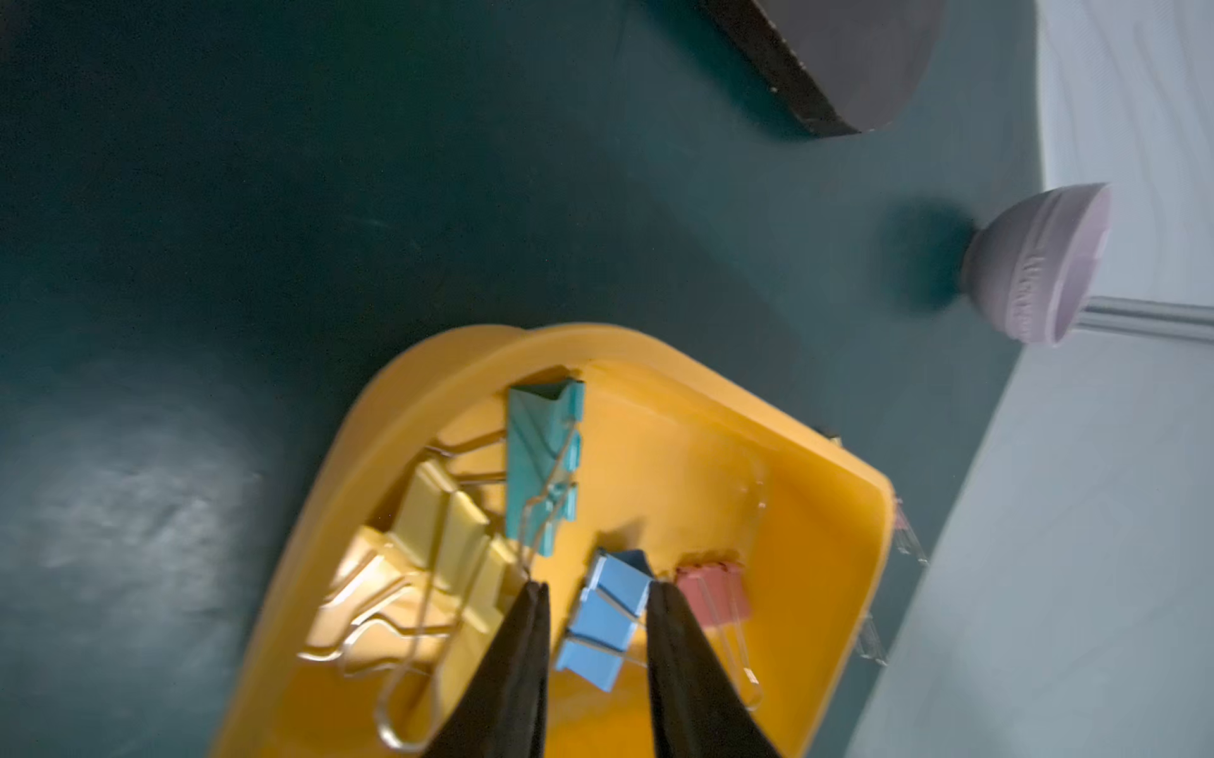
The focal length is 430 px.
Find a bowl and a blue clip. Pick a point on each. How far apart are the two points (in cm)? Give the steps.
Bowl: pixel (1030, 264), depth ≈ 29.2 cm
Blue clip: pixel (541, 406), depth ≈ 13.4 cm
Difference in the image plane ≈ 32.5 cm
Depth difference = 29.2 − 13.4 = 15.8 cm
Total distance = √(difference in the image plane² + depth difference²) = √(32.5² + 15.8²) = 36.1 cm
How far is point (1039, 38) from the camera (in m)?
0.33
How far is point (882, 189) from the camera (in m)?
0.24
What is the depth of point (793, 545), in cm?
22.5
